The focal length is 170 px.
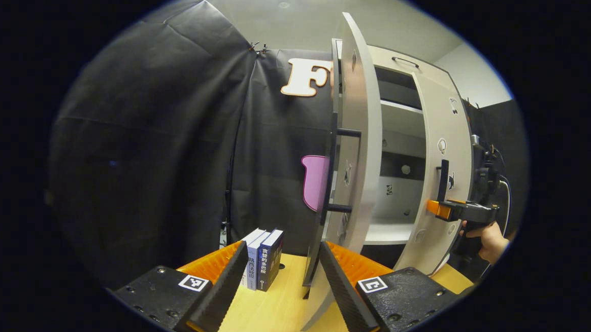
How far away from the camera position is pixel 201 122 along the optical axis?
477 millimetres

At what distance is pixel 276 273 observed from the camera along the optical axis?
525 millimetres

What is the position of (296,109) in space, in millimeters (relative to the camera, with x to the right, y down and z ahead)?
(9, -305, 724)

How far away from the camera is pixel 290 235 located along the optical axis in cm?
73.3

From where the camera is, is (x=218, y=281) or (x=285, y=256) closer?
(x=218, y=281)

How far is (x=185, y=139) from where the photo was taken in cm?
42.0

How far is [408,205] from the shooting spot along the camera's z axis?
593mm

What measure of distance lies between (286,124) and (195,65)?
0.496 metres

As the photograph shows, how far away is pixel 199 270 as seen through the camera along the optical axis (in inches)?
2.86

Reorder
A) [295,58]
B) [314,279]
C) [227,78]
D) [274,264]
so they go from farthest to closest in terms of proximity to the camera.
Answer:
[295,58] > [227,78] > [274,264] > [314,279]

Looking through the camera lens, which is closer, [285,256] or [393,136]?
[393,136]

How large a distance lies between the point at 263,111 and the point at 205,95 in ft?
1.058

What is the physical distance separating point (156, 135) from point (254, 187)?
0.502 meters

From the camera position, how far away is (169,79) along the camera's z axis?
0.293m

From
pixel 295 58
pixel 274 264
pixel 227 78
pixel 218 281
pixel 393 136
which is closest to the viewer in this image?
pixel 218 281

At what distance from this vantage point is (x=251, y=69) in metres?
0.699

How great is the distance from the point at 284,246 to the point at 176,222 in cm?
53.8

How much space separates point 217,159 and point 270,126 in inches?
11.75

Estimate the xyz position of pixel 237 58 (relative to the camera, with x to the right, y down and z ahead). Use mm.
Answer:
(-256, -572, 558)

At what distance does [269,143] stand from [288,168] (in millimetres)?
155

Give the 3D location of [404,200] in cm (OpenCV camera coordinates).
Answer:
(49.7, 17.1, 59.6)

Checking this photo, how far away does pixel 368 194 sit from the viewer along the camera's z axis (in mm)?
131
